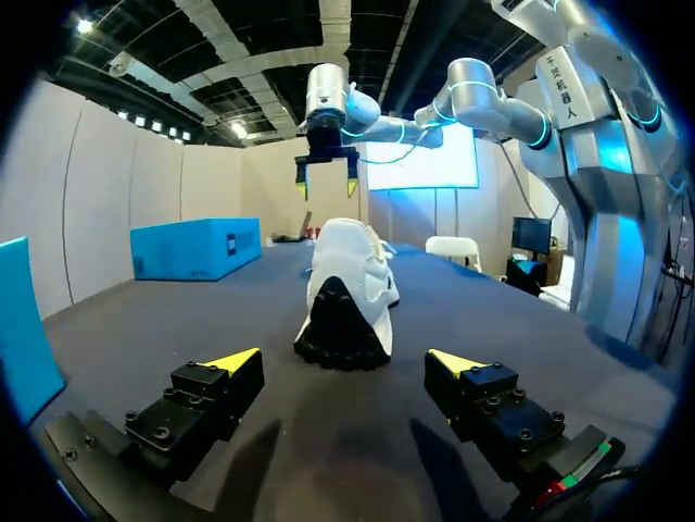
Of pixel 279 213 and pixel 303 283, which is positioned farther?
pixel 279 213

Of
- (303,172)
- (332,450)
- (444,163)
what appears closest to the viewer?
(332,450)

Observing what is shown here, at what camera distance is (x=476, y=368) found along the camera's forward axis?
0.238ft

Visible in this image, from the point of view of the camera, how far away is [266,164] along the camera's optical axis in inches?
97.77

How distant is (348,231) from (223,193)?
280.8 cm

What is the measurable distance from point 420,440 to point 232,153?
3.090 m

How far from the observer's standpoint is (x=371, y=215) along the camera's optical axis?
92.75 inches

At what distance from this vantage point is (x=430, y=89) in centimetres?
362.6

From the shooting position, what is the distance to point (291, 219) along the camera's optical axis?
2.557 m

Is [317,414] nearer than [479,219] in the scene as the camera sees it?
Yes

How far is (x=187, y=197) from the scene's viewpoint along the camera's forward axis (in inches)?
81.40

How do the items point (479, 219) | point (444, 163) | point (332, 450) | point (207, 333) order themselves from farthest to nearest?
point (479, 219) → point (444, 163) → point (207, 333) → point (332, 450)

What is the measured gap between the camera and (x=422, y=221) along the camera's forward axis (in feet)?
7.314

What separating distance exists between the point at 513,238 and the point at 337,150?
8.791 ft

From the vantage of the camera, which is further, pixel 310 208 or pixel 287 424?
pixel 310 208

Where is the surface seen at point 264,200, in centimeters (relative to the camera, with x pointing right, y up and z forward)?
(-97.6, 79.1, 257.2)

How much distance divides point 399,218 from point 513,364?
2.195 metres

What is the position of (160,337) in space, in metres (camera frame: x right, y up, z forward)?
(-0.224, -0.086, 0.200)

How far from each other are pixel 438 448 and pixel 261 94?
17.528ft

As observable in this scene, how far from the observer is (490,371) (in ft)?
0.218

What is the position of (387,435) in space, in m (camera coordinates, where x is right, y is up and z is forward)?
(0.025, -0.103, 0.111)

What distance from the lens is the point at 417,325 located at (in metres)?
0.263

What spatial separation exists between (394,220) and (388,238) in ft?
0.658
